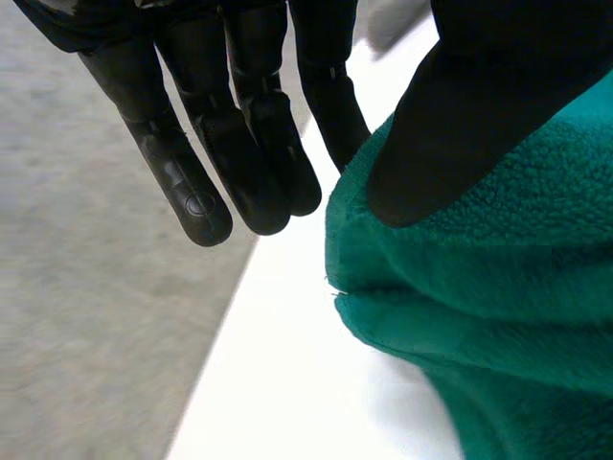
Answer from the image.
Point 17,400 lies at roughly 18.4 in from the camera.
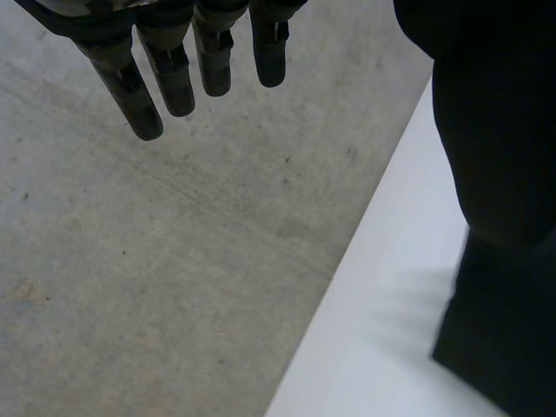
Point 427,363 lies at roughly 10.1 in from the camera.
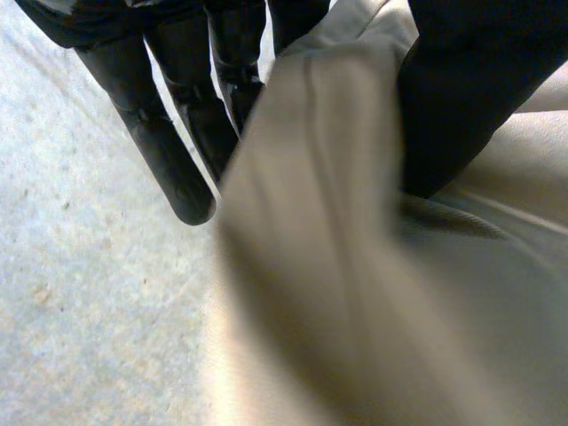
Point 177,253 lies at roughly 23.2 in from the camera.
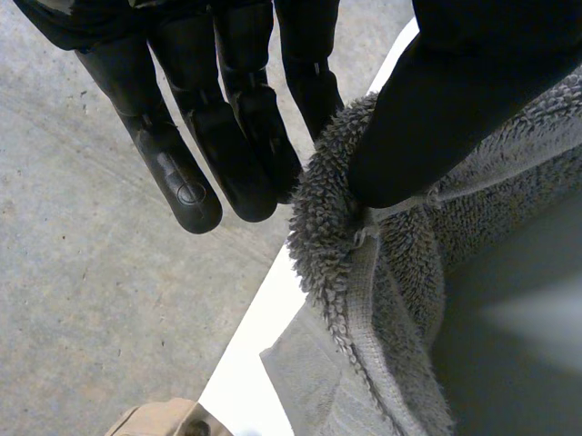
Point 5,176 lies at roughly 21.0 in from the camera.
